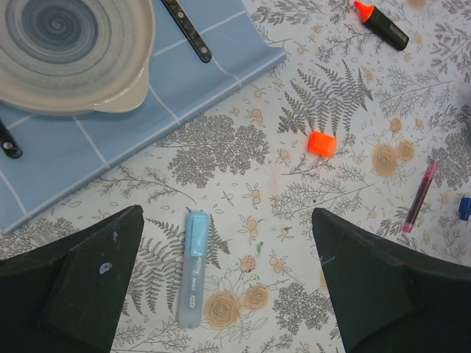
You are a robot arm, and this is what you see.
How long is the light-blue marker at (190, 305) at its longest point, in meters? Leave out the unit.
0.117

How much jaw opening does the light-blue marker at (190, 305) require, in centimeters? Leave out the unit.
2.2

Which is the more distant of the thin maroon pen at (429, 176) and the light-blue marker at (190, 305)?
thin maroon pen

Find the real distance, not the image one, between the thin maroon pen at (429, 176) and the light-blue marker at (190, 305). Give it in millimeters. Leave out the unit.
370

